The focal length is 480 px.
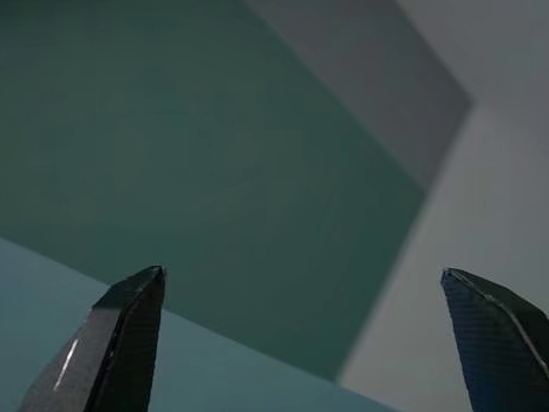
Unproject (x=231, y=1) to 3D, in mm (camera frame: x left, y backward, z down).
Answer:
(85, -960, -407)

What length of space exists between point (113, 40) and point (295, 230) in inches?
18.91

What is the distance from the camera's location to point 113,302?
85mm

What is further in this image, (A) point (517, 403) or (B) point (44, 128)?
(B) point (44, 128)

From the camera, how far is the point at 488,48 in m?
0.954

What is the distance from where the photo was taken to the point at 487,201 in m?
0.901

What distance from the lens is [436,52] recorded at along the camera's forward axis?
1.053 meters

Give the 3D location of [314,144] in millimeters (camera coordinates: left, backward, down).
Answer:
(-74, -888, -113)

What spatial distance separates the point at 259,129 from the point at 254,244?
21.7cm

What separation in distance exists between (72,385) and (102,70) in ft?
2.869

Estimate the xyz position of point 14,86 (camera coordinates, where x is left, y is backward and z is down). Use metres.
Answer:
(0.454, -0.828, -0.208)

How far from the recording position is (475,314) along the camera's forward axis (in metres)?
0.095

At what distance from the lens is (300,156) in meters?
0.875

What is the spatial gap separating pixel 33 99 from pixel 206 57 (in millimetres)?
315

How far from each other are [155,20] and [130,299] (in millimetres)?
917

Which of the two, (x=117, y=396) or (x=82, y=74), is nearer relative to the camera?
(x=117, y=396)

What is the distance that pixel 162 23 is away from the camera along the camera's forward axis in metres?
0.905

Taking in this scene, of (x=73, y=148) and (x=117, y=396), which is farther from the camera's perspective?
(x=73, y=148)

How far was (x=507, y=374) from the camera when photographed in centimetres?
8.1

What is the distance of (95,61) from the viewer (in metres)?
0.855

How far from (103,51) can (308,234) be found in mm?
496
